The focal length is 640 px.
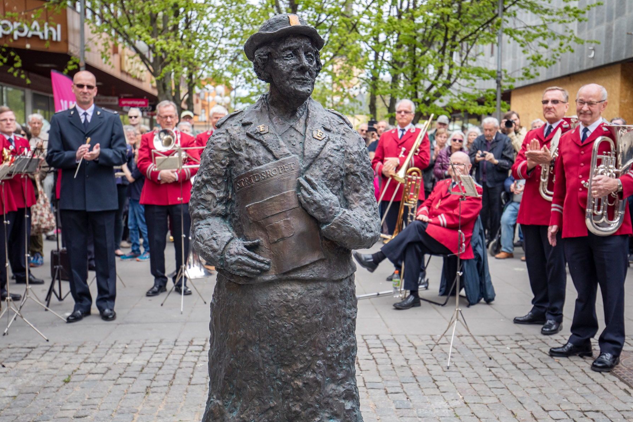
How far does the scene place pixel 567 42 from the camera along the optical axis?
63.5 ft

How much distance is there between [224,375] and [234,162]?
0.97 metres

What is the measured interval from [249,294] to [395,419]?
186 cm

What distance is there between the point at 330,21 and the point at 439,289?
11393 mm

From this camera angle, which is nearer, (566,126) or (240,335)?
(240,335)

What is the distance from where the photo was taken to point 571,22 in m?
18.3

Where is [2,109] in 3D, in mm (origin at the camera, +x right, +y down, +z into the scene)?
(-4114, -1328, 8446)

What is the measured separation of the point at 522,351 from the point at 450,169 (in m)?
2.15

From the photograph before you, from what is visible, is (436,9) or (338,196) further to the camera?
(436,9)

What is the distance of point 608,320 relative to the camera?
522 centimetres

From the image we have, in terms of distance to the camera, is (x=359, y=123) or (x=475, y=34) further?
(x=359, y=123)

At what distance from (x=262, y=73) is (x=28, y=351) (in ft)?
13.2

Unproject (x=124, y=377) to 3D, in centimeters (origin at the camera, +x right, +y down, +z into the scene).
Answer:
(-148, 129, 498)

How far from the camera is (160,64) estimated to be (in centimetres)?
1919

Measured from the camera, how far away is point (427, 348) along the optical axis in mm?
5749

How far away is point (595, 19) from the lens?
18.1 meters

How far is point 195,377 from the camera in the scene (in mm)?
4962

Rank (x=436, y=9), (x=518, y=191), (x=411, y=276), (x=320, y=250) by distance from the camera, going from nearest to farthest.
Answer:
(x=320, y=250), (x=411, y=276), (x=518, y=191), (x=436, y=9)

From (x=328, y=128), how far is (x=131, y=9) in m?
19.2

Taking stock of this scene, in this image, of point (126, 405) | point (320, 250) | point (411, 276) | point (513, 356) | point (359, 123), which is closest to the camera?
point (320, 250)

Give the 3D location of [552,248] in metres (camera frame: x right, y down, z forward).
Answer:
(2.29, 0.36, 6.15)

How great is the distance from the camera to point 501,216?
37.0 feet

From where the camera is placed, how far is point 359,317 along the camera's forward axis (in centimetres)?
688
